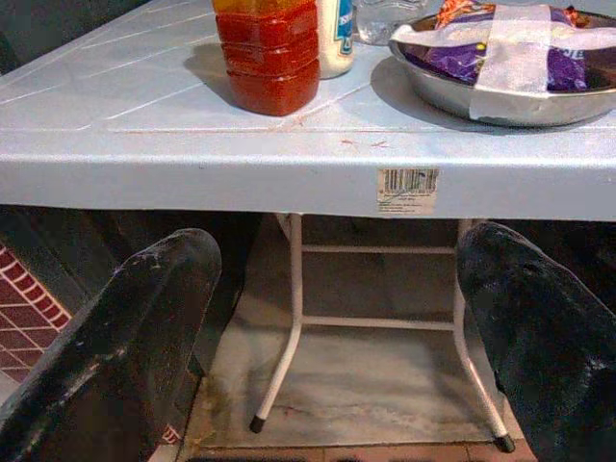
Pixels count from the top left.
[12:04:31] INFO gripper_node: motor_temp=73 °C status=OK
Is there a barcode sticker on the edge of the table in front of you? Yes, there is.
How much farther from the camera is the point located at (267,58) than point (550,343) in millimetres? 173
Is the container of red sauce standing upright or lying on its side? It is standing upright on the table.
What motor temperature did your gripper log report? 73 °C
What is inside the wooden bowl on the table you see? The bowl is shiny metal rather than wooden, and it holds colourful packets, including a purple one.
